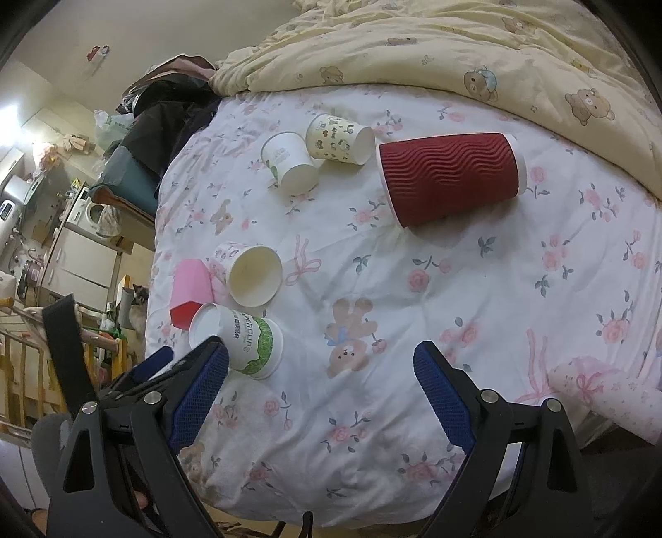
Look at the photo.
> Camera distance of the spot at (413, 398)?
~17.8 cm
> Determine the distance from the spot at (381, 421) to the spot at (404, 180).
~19.7 cm
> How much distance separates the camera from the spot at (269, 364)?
~25.3 cm
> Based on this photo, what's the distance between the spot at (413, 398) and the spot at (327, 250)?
~17.7 cm
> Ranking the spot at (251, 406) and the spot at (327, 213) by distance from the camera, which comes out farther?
the spot at (327, 213)
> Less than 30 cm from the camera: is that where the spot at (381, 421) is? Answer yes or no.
yes
